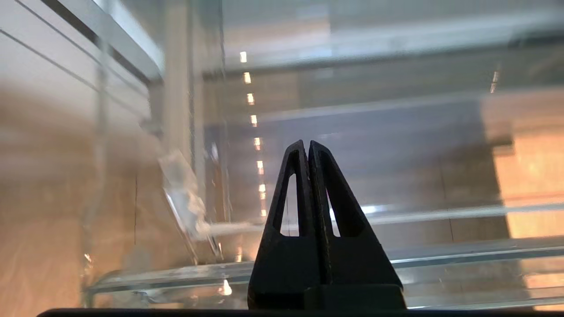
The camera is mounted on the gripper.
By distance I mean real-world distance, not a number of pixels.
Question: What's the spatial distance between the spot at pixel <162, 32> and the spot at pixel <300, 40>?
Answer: 16.3 cm

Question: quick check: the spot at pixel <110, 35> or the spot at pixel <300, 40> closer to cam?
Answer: the spot at pixel <110, 35>

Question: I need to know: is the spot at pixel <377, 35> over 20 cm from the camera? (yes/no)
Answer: yes

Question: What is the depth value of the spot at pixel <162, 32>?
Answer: 33.1 cm

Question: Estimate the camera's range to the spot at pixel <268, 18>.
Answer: 35.3 cm

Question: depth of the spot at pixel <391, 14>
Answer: 34.6 cm

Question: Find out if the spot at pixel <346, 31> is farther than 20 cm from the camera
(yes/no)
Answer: yes

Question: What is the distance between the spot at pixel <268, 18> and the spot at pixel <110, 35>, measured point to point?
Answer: 17.7 cm

